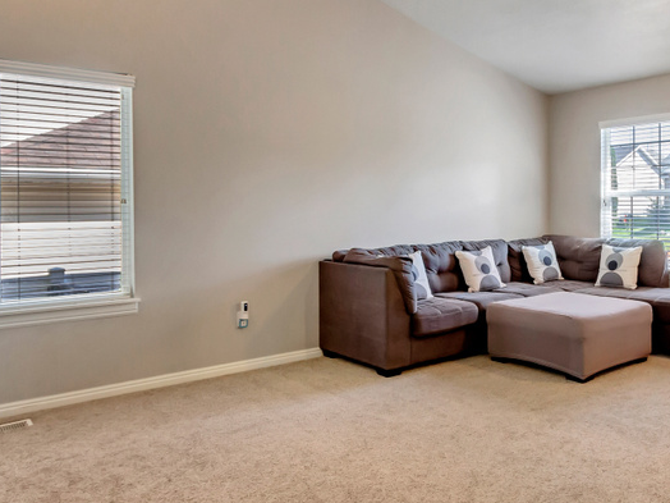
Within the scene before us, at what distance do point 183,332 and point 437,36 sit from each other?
3247mm

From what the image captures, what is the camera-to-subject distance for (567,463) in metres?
2.67

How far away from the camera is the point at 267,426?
341 centimetres

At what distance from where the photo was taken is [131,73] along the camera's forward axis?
4.03 m

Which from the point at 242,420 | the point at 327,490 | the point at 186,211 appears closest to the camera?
the point at 327,490

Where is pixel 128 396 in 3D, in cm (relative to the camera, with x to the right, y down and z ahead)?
(-122, 86, 410)

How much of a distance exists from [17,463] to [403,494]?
1.79 meters

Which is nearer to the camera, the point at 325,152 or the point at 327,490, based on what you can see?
the point at 327,490

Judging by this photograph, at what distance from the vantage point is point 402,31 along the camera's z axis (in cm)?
509

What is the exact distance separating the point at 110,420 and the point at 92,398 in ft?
1.51

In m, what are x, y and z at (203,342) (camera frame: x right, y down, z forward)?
(-0.84, 0.59, 4.39)

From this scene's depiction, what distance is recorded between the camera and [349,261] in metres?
4.56

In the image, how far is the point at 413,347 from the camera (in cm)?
431

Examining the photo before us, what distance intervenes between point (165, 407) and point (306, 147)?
6.63ft

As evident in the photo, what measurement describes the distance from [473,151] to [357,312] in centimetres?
219

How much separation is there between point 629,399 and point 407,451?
147 cm

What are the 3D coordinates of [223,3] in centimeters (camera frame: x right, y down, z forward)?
(-75, -171, 428)

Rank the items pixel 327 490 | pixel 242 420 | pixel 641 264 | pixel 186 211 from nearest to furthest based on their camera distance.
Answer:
pixel 327 490 → pixel 242 420 → pixel 186 211 → pixel 641 264

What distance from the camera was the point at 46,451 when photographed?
3259 millimetres

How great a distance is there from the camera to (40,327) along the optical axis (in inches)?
154

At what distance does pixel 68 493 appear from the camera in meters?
2.78

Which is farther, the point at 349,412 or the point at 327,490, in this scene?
the point at 349,412

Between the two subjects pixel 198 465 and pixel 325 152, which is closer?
pixel 198 465
